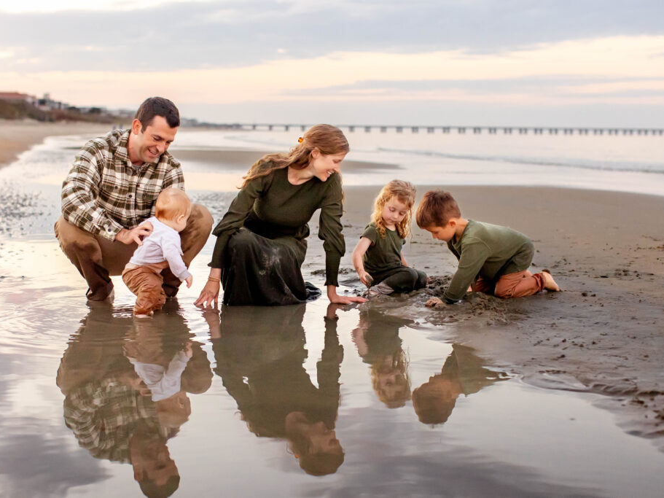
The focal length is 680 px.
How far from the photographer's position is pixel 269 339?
3.72 metres

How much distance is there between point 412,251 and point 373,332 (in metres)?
2.86

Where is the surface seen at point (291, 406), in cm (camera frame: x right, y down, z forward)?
(-16, 62, 271)

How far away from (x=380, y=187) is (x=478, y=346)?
9.40 m

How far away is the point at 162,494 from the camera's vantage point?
200cm

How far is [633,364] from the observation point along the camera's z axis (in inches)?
126

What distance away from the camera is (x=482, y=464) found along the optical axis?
2.22m

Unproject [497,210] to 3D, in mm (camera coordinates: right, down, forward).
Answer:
(2342, -547, 9722)

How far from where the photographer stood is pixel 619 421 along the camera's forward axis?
258 centimetres

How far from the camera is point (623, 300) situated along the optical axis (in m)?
4.49

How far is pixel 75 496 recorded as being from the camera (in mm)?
1974

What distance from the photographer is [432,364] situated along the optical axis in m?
3.30

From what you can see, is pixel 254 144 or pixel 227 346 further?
pixel 254 144

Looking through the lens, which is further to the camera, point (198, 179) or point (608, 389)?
point (198, 179)

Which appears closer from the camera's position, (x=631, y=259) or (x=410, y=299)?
(x=410, y=299)

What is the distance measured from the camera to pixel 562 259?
610cm

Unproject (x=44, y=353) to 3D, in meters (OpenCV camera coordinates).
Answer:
(-1.41, 0.51, 3.33)

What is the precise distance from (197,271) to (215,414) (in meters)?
3.06

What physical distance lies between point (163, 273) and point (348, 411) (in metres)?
2.34

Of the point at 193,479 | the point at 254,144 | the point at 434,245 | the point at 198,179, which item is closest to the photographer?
the point at 193,479

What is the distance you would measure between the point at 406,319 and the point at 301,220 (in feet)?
3.37

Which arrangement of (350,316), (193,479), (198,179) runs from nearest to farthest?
(193,479)
(350,316)
(198,179)

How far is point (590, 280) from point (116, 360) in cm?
357
